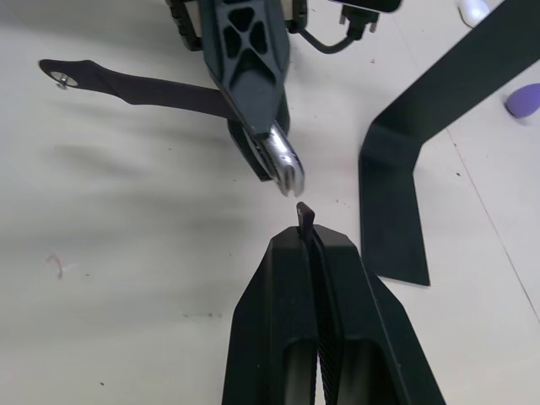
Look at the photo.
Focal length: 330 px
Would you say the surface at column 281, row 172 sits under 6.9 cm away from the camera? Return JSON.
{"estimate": false}
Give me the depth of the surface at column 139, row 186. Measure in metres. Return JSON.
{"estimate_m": 0.196}
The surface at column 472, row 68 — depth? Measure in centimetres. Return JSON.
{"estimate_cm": 21.6}
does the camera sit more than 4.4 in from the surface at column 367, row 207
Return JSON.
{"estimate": true}
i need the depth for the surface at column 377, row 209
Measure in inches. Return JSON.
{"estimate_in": 10.2}
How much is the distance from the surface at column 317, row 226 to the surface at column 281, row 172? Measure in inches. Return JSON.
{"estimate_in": 0.8}
